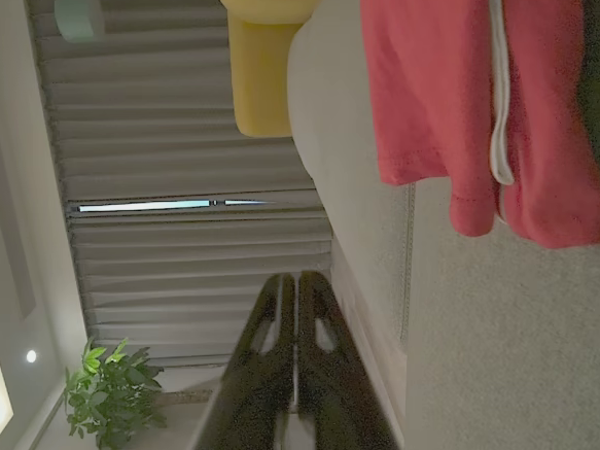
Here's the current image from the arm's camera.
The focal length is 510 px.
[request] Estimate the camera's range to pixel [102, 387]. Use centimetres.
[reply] 332.5
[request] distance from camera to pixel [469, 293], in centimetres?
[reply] 27.6
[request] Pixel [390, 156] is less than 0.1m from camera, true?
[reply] no
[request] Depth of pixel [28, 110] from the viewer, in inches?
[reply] 138.2
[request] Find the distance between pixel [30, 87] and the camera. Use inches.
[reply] 136.5
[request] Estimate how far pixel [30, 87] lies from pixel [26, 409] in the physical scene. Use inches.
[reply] 91.3
